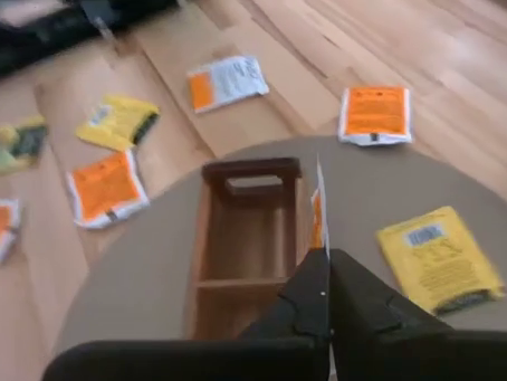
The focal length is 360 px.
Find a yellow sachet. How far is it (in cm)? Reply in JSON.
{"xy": [445, 272], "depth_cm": 25.6}
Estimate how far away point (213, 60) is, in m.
0.420
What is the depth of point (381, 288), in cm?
7.8
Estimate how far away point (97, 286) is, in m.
0.287
